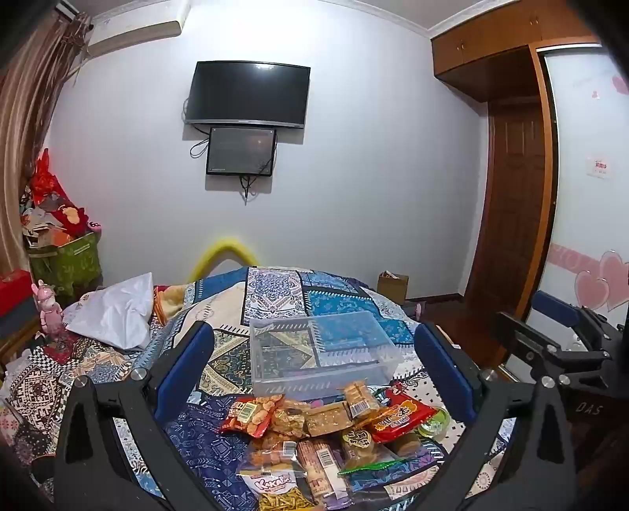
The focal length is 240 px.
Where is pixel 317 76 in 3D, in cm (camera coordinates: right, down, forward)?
(1.6, -117.3, 128.5)

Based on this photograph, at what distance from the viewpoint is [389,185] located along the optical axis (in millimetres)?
1633

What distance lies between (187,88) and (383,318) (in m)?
1.649

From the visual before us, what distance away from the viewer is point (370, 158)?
1541mm

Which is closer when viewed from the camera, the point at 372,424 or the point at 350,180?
the point at 372,424

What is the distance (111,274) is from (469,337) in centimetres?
276.8

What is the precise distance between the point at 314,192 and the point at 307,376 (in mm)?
1315

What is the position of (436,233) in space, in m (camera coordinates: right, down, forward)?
(1.036, -0.172, 1.867)

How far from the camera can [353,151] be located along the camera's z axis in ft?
4.905

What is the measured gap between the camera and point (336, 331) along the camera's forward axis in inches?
21.58

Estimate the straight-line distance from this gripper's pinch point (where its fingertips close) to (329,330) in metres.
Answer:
0.447

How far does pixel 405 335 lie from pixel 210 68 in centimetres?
165.2

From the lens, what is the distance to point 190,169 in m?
1.273

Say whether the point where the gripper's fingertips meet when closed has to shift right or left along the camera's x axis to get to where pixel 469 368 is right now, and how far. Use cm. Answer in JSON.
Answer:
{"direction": "right", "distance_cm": 5.8}

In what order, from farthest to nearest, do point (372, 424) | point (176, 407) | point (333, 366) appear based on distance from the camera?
point (333, 366), point (372, 424), point (176, 407)

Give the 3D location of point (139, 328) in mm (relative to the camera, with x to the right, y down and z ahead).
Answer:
(-622, 262, 660)

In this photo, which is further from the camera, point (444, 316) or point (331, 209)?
point (444, 316)

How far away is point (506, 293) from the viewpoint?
1551mm

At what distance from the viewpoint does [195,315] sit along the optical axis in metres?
0.565

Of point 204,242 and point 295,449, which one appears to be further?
point 204,242

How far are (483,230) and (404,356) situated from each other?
1.989m

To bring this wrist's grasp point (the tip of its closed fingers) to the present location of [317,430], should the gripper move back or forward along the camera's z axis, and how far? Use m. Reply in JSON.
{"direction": "forward", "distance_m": 0.117}

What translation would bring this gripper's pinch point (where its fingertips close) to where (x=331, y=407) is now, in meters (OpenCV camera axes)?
(0.022, 0.159, 0.132)

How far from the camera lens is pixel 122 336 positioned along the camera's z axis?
0.600m

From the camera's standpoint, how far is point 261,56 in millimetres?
1158

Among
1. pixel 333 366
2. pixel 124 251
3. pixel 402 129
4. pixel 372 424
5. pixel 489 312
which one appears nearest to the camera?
pixel 372 424

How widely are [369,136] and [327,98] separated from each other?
39.1cm
